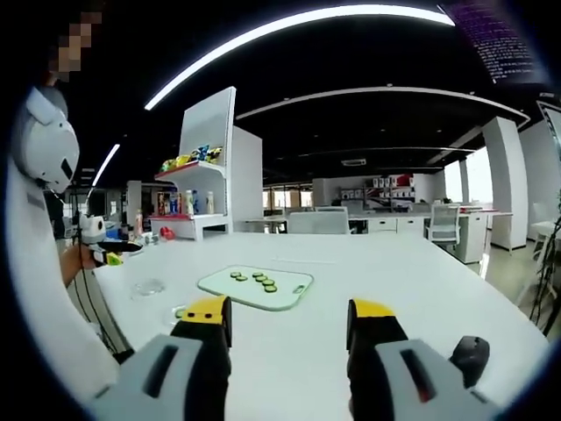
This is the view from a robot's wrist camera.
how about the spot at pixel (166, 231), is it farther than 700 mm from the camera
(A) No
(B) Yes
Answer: (B) Yes
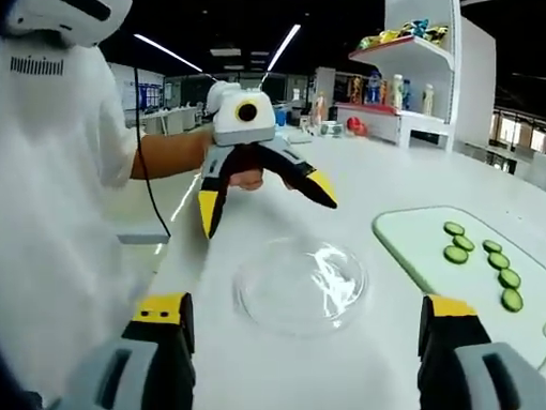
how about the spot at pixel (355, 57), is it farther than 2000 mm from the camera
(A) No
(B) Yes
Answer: (A) No
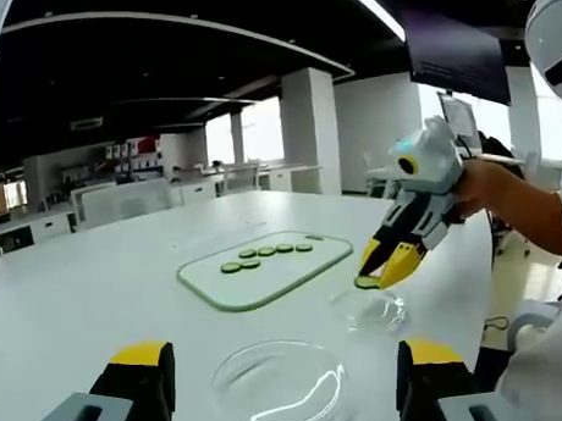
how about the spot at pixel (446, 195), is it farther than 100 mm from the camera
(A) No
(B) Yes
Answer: (B) Yes
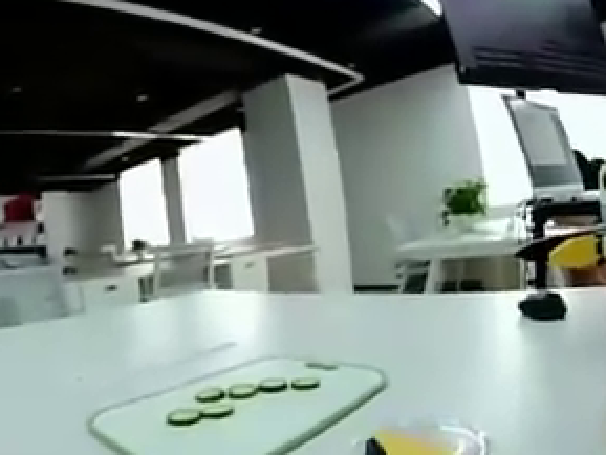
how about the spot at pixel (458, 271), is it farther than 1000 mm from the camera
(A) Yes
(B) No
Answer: (A) Yes
